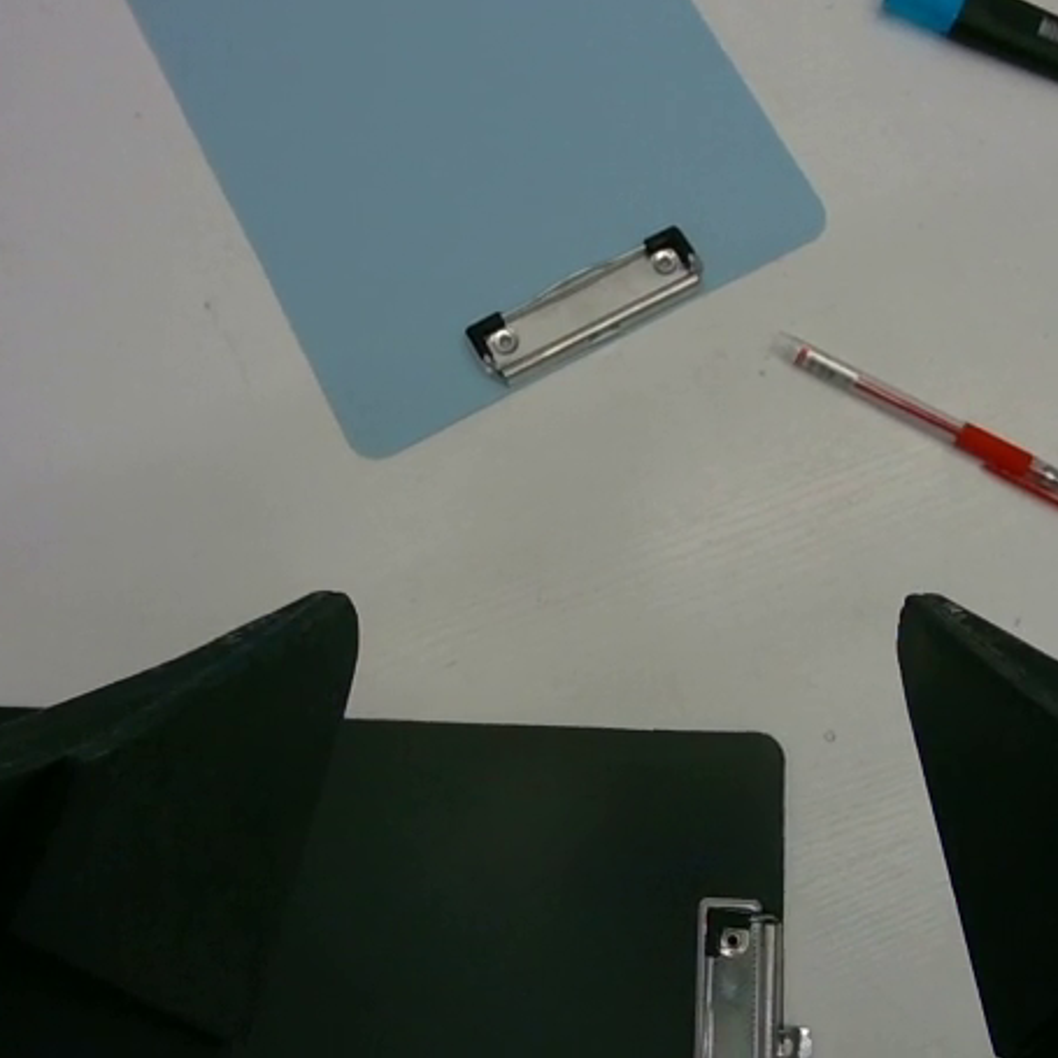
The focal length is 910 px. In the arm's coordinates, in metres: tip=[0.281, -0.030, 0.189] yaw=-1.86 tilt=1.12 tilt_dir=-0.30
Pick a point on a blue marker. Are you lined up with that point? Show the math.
Blue marker: at (949, 3)
Where the gripper would land if it went straight down: (629, 677)
Gap right in the picture: about 0.135 m
Gap up in the picture: about 0.282 m
Picture right, in the arm's axes = (cos(yaw), sin(yaw)) = (cos(-1.86), sin(-1.86)) = (-0.285, -0.958)
Picture up, in the arm's axes = (-sin(yaw), cos(yaw)) = (0.958, -0.285)
Move = gap right * picture right + gap up * picture up = 0.135 * (-0.285, -0.958) + 0.282 * (0.958, -0.285) = (0.232, -0.210) m
Target = tip + move = (0.281, -0.030) + (0.232, -0.210) = (0.513, -0.240) m
Distance to move = sqrt(0.232^2 + (-0.210)^2) = 0.313 m
Lined up (within 0.02 m)? 0.313 >= 0.02, so no
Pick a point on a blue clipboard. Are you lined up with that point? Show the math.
Blue clipboard: at (438, 129)
Where the gripper would land if it went straight down: (629, 677)
Gap right in the picture: about -0.082 m
Gap up in the picture: about 0.228 m
Picture right, in the arm's axes = (cos(yaw), sin(yaw)) = (cos(-1.86), sin(-1.86)) = (-0.285, -0.958)
Picture up, in the arm's axes = (-sin(yaw), cos(yaw)) = (0.958, -0.285)
Move = gap right * picture right + gap up * picture up = -0.082 * (-0.285, -0.958) + 0.228 * (0.958, -0.285) = (0.242, 0.014) m
Target = tip + move = (0.281, -0.030) + (0.242, 0.014) = (0.523, -0.016) m
Distance to move = sqrt(0.242^2 + 0.014^2) = 0.242 m
Lined up (within 0.02 m)? 0.242 >= 0.02, so no
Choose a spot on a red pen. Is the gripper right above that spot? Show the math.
Red pen: at (1003, 456)
Where the gripper would land if it went straight down: (629, 677)
Gap right in the picture: about 0.146 m
Gap up in the picture: about 0.085 m
Picture right, in the arm's axes = (cos(yaw), sin(yaw)) = (cos(-1.86), sin(-1.86)) = (-0.285, -0.958)
Picture up, in the arm's axes = (-sin(yaw), cos(yaw)) = (0.958, -0.285)
Move = gap right * picture right + gap up * picture up = 0.146 * (-0.285, -0.958) + 0.085 * (0.958, -0.285) = (0.040, -0.164) m
Target = tip + move = (0.281, -0.030) + (0.040, -0.164) = (0.321, -0.194) m
Distance to move = sqrt(0.040^2 + (-0.164)^2) = 0.169 m
Lined up (within 0.02 m)? 0.169 >= 0.02, so no
